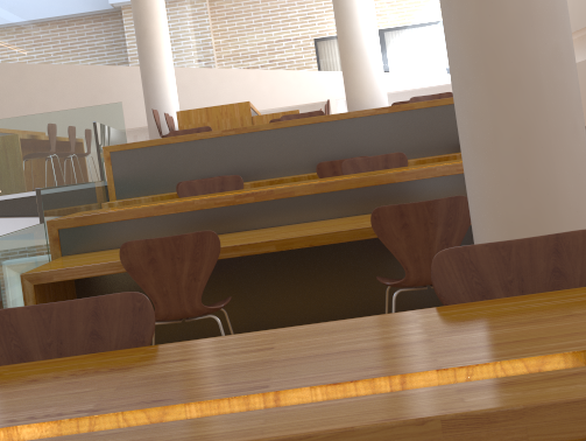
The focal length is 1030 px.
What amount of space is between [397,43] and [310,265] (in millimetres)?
10446

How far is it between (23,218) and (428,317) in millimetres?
9023

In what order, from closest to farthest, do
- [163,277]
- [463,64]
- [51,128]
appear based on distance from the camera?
[463,64], [163,277], [51,128]

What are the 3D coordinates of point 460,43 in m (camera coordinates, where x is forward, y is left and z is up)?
(3.48, -0.57, 0.60)

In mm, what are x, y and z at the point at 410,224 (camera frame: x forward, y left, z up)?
(3944, -446, -14)

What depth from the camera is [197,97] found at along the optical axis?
580 inches

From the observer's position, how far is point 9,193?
33.9ft

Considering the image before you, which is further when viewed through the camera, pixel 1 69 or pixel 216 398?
pixel 1 69

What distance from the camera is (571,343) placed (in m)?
1.49

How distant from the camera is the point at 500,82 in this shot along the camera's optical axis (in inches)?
134

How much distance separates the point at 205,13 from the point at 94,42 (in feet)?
5.51

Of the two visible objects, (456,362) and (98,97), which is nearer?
(456,362)

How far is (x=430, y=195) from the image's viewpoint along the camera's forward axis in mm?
4955

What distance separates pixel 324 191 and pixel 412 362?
11.3 ft

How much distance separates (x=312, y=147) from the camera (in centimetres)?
776

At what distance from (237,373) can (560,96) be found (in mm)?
2164

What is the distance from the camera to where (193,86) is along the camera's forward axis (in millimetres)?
14714

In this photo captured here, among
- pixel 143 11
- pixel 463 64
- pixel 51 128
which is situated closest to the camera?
pixel 463 64

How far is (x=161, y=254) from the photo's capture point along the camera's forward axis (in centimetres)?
395

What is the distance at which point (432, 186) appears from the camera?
4.95m

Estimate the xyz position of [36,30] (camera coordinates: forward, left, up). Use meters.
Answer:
(14.91, 3.76, 2.77)

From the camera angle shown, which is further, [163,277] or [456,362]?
[163,277]

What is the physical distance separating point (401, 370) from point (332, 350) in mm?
228
